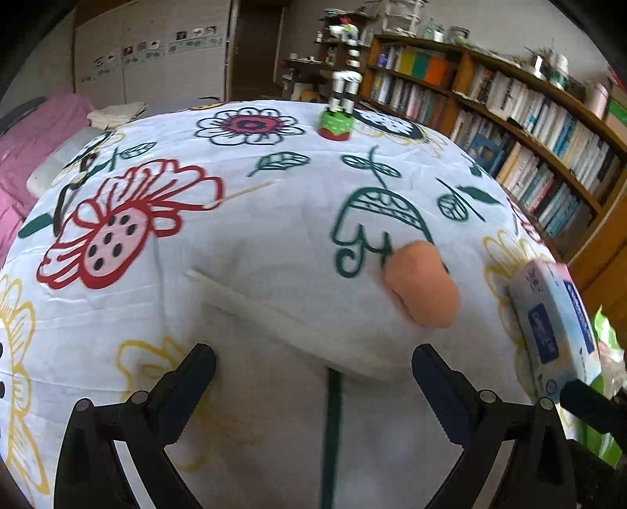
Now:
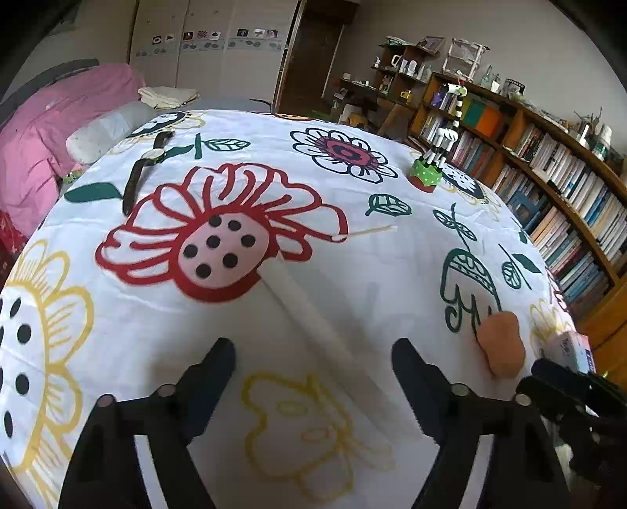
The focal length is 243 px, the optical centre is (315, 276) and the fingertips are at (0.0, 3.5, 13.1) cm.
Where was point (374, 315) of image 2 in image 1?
[237, 273]
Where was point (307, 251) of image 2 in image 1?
[178, 225]
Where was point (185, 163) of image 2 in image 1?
[101, 178]
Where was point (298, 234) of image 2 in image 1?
[173, 212]
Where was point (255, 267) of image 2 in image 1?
[134, 250]
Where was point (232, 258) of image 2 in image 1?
[119, 247]
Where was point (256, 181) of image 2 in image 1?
[151, 176]
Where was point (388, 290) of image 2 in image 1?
[259, 243]
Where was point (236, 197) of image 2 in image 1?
[131, 195]
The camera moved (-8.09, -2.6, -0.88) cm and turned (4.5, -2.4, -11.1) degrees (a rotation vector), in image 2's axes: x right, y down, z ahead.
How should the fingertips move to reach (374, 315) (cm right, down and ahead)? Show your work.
In image 1: (237, 273)
Lens distortion: small
Corrected for the turn = (237, 273) rotated by (-4.5, 2.4, 11.1) degrees = (248, 278)
Disparity in x = 248 - 374 = -126 px
Pixels from centre = 248 - 315 = -67 px
Depth = (focal length · move right - pixels from centre · move ahead) / disparity = (243 · (-8.09) - (-67) · (-0.88)) / (-126) = (-1965.87 - 58.96) / (-126) = -2024.83 / (-126) = 16.1 cm
Right of the camera = (x - centre x) · depth / focal length = (374 - 315) · 16.1 / 243 = 3.9 cm
Down from the camera = (y - centre y) · depth / focal length = (315 - 276) · 16.1 / 243 = 2.6 cm
Offset = (right, down, depth) - fingertips = (3.9, 2.6, 16.1) - (0.0, 3.5, 13.1) = (3.9, -0.9, 3.0) cm
Would the fingertips close on that exact spot? no
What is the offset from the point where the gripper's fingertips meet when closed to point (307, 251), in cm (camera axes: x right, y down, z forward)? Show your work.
In image 1: (178, 225)
Lens distortion: too large to triangulate
Depth ≈ 17.2 cm
Right of the camera = (x - centre x) · depth / focal length = (307 - 315) · 17.2 / 243 = -0.6 cm
Down from the camera = (y - centre y) · depth / focal length = (251 - 276) · 17.2 / 243 = -1.8 cm
Offset = (right, down, depth) - fingertips = (-0.6, -1.8, 17.2) - (0.0, 3.5, 13.1) = (-0.6, -5.3, 4.1) cm
Would the fingertips close on that exact spot? no
